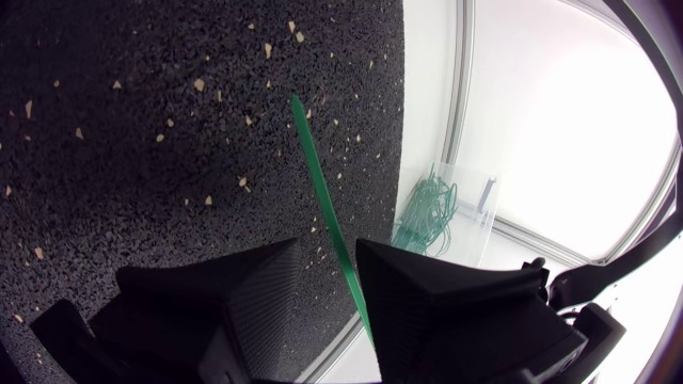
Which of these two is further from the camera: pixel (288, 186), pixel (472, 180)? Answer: pixel (472, 180)
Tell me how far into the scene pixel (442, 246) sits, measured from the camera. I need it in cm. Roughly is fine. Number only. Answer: 36
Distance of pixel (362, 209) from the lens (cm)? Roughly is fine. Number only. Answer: 27
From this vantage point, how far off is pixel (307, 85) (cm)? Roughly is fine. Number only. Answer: 14
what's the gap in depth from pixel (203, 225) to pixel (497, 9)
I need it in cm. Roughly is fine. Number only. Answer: 23
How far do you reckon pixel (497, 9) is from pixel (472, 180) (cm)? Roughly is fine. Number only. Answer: 41
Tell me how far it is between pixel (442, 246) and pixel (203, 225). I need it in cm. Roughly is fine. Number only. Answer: 36
